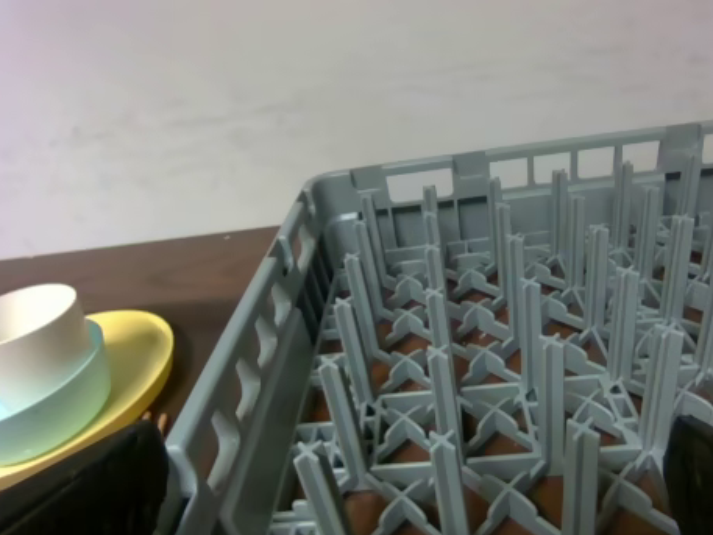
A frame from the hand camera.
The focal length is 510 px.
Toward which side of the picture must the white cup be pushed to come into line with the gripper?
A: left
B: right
B
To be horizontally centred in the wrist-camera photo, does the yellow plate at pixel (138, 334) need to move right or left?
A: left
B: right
B
